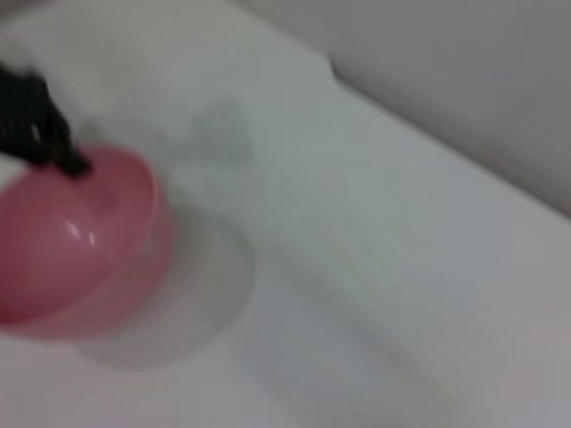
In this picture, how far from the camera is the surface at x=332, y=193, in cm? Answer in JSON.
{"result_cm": 48.7}

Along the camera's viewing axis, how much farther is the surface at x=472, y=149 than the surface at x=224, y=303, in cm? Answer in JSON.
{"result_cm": 9.2}

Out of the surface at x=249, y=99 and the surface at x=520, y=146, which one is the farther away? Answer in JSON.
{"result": "surface at x=249, y=99"}

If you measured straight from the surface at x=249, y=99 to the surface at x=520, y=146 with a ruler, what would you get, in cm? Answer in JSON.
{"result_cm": 27.2}

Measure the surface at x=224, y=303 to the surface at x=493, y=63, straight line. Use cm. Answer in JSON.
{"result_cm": 29.1}

